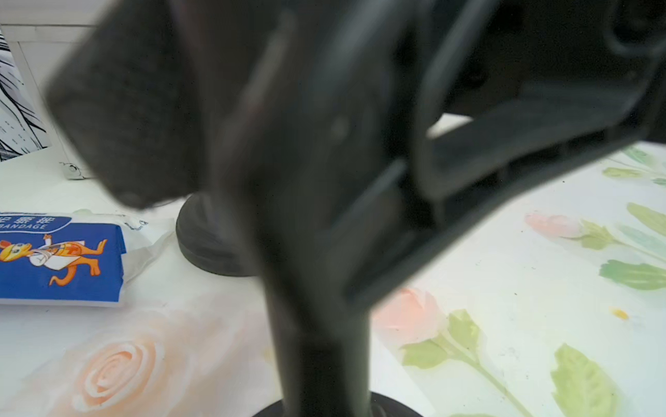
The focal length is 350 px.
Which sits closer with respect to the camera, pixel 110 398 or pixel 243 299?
pixel 110 398

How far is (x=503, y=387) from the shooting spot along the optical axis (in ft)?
0.540

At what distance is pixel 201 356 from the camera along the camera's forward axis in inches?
7.05

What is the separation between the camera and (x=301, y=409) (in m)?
0.060

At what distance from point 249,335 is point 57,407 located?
90mm

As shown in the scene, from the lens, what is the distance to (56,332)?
192 millimetres

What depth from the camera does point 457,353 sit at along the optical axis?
0.180 m

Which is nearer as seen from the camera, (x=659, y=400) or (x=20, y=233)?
(x=659, y=400)

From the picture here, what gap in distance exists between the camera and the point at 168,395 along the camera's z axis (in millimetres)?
161

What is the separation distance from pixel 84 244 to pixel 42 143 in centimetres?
34.0

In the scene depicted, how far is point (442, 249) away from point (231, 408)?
14.8 centimetres

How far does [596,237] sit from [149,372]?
1.033 feet

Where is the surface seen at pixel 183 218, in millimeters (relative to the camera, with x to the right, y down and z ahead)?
(-110, 7, 257)

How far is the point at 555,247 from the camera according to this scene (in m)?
0.256

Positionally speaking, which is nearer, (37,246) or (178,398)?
(178,398)

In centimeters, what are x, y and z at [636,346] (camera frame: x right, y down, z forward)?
(16.6, 7.1, 18.4)

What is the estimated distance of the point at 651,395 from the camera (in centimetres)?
16.1

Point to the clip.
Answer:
[523,145]
